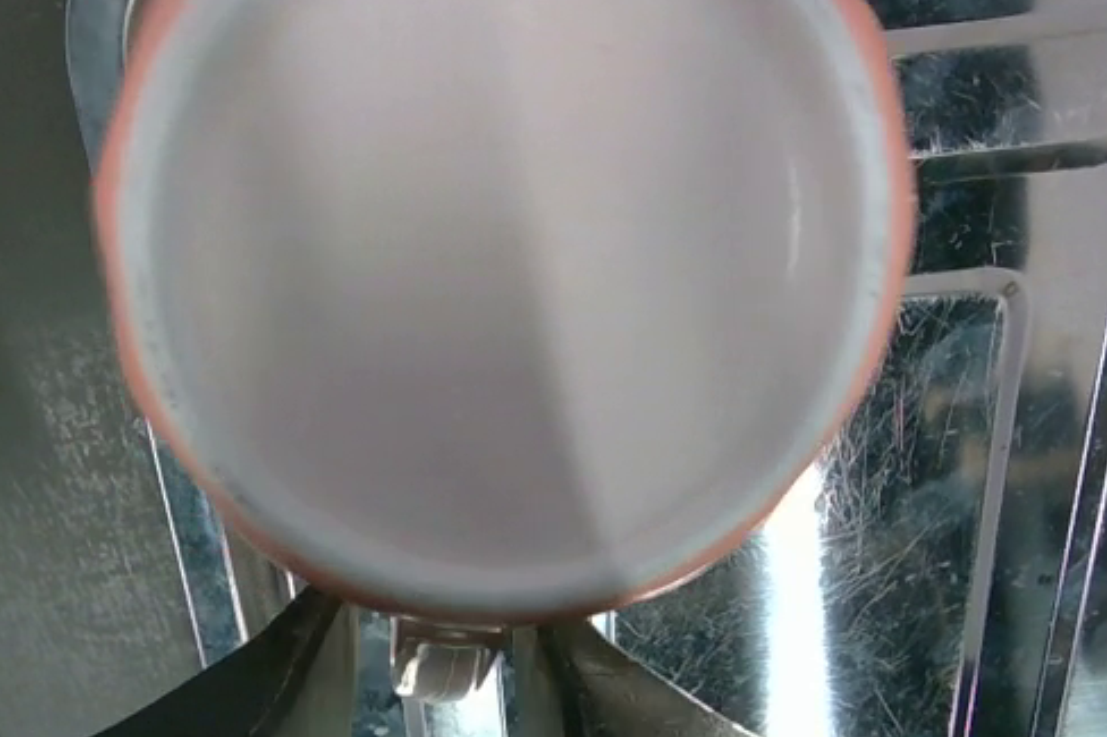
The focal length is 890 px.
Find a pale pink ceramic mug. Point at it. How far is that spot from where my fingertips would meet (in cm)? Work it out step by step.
Where the fingertips would meet: pixel (432, 592), depth: about 14.9 cm
Pale pink ceramic mug: pixel (509, 236), depth: about 8.0 cm
Forward = object depth - fingertip depth = 8.0 - 14.9 = -6.9 cm
Right of the fingertips: about 0.6 cm
Down from the fingertips: about -4.1 cm
Distance = sqrt(forward^2 + right^2 + down^2) = sqrt((-6.9)^2 + 0.6^2 + (-4.1)^2) = 8.0 cm
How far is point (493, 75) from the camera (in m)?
0.074
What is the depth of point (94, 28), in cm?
15.0
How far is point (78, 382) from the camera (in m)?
0.177
